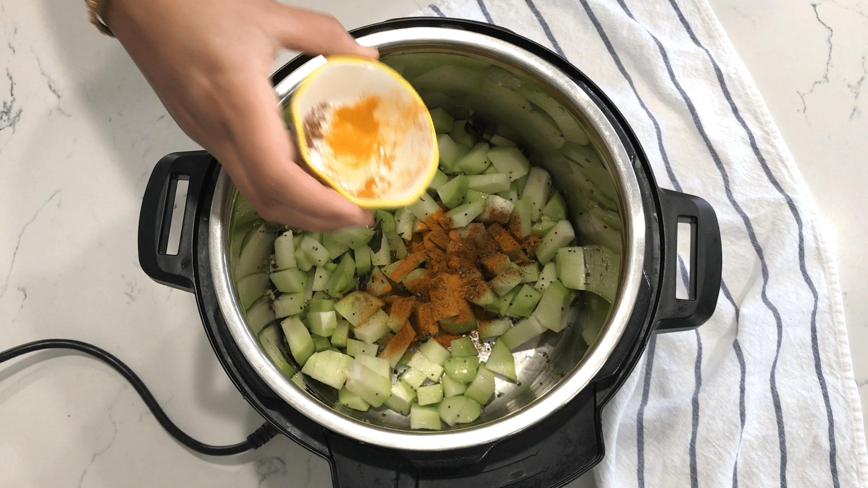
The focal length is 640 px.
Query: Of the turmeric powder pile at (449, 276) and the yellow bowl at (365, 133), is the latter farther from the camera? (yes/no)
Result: no
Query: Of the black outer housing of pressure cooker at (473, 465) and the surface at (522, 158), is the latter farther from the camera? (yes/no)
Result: yes
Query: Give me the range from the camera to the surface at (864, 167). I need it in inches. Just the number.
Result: 18.8
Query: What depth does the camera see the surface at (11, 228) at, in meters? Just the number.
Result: 0.488
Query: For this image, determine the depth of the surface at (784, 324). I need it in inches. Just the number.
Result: 17.1
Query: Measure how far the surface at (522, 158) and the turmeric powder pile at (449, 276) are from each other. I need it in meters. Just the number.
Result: 0.100
